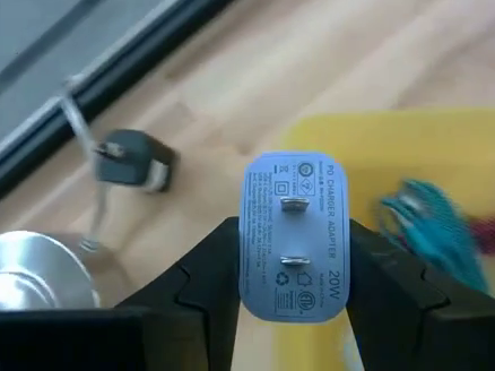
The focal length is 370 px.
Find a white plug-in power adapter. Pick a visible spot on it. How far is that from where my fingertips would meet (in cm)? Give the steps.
Where the fingertips would meet: pixel (290, 234), depth ~ 11.0 cm
White plug-in power adapter: pixel (294, 239), depth ~ 9.1 cm
Ahead = object depth - fingertip depth = 9.1 - 11.0 = -1.9 cm
Right of the fingertips ~ -0.1 cm
Down from the fingertips ~ -0.2 cm
Total distance = sqrt(ahead**2 + right**2 + down**2) = sqrt((-1.9)**2 + (-0.1)**2 + (-0.2)**2) = 1.9 cm
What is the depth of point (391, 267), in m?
0.074
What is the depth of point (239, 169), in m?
0.236
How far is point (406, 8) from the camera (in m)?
0.231
